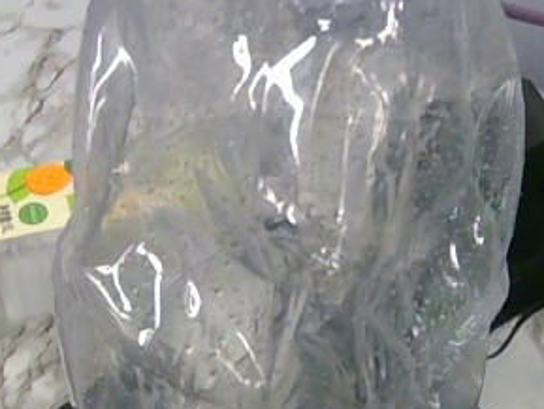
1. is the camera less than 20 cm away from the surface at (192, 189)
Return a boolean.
true
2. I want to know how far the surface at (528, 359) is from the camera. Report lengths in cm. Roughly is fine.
52
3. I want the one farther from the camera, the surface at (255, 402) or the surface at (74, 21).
surface at (74, 21)
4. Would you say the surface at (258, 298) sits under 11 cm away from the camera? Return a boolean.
true
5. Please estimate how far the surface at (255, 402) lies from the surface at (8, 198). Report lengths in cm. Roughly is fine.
41
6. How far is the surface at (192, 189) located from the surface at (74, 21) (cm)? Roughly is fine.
68
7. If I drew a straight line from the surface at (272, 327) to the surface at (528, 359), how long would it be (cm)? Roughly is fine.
49
